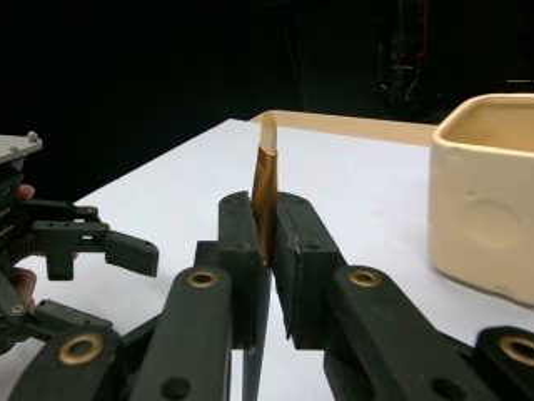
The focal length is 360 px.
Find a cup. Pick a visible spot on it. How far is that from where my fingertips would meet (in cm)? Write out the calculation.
Where the fingertips would meet: at (258, 221), depth ≈ 11.2 cm
Cup: at (511, 196), depth ≈ 19.6 cm
Forward = object depth - fingertip depth = 19.6 - 11.2 = 8.4 cm
Right of the fingertips ≈ 14.5 cm
Down from the fingertips ≈ -0.9 cm
Straight-line distance = sqrt(forward^2 + right^2 + down^2) = sqrt(8.4^2 + 14.5^2 + (-0.9)^2) = 16.8 cm
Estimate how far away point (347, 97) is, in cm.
162.5
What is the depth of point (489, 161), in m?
0.20
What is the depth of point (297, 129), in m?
0.57
